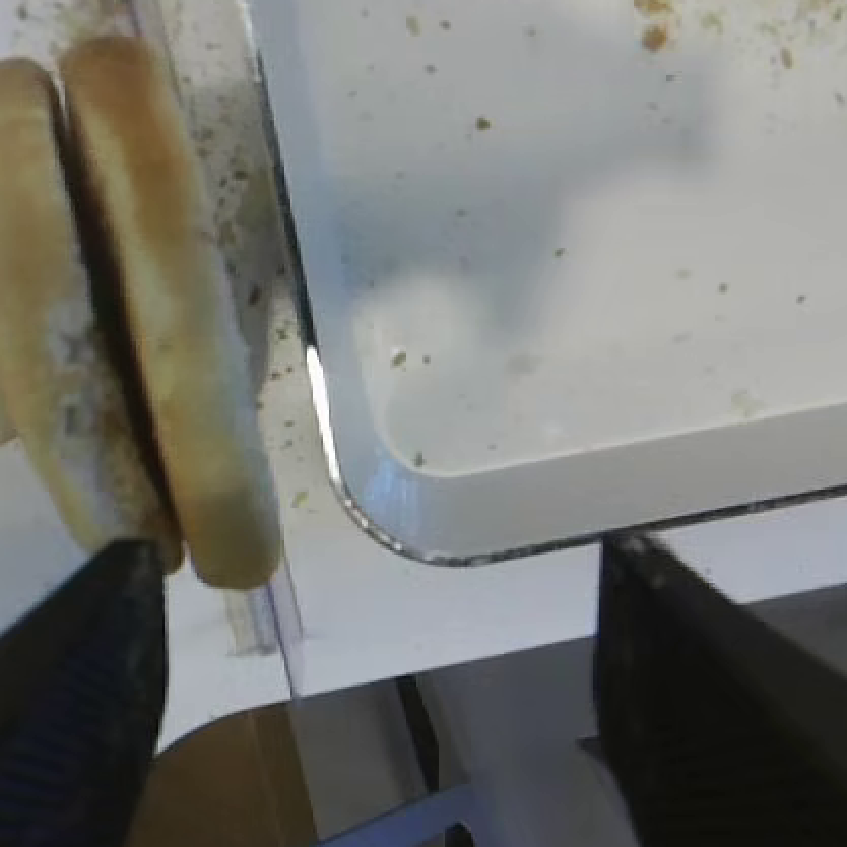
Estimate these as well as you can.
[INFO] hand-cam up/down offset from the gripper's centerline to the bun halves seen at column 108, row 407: up 0.017 metres
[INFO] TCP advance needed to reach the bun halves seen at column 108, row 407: 0.024 metres
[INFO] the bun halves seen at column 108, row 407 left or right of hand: left
